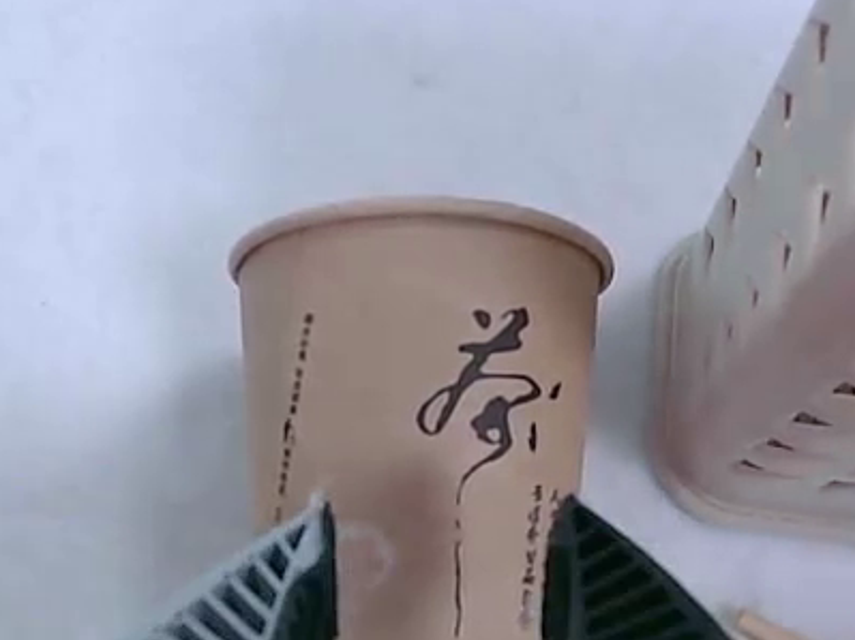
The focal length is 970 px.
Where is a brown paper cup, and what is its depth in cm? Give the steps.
Location: (418, 330)
Endpoints: (253, 473), (579, 473)
Apparent size = 579 - 253 = 326 px
Actual size ≈ 5.1 cm
Distance = focal length × actual size / apparent size = 970 × 5.1 / 326 = 15.2 cm
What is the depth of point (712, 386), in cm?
17.8
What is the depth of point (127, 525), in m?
0.22
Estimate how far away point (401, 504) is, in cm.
14.2
